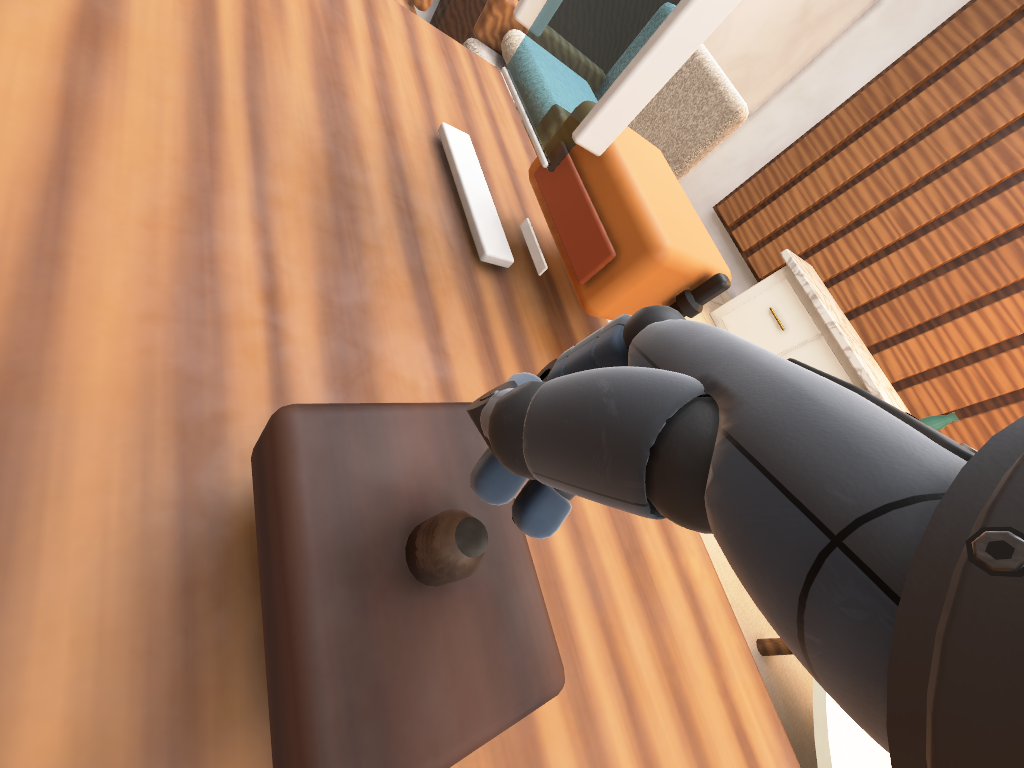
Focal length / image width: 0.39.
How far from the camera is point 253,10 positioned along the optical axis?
1.195 feet

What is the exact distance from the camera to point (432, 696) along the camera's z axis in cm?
13.9

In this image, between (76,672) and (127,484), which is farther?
(127,484)

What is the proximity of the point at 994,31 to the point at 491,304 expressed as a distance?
4184 millimetres

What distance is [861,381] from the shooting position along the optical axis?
2501 millimetres

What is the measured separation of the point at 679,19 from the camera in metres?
0.248

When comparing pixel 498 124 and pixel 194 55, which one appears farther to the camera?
pixel 498 124

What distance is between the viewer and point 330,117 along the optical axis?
1.184 feet

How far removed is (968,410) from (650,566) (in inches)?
138.29

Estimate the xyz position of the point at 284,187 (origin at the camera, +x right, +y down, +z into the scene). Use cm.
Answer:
(-15.8, -13.6, 29.6)

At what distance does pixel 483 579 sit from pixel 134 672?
0.128 metres

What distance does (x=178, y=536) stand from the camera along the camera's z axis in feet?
0.583

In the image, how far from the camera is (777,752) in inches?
13.18

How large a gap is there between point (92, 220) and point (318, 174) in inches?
5.79

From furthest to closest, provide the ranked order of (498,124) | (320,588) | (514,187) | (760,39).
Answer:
(760,39)
(498,124)
(514,187)
(320,588)

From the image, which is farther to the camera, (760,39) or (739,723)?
(760,39)

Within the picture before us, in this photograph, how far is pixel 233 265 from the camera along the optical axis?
0.247m

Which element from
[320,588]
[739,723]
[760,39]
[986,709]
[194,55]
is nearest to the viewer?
[986,709]

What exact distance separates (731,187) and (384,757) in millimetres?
4554

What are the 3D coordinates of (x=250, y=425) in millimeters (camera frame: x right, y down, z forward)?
(-131, 21, 214)

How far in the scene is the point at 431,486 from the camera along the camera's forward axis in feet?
0.568

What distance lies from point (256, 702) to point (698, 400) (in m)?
0.205

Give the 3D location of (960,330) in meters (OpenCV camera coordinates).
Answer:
(2.744, -0.327, 2.614)
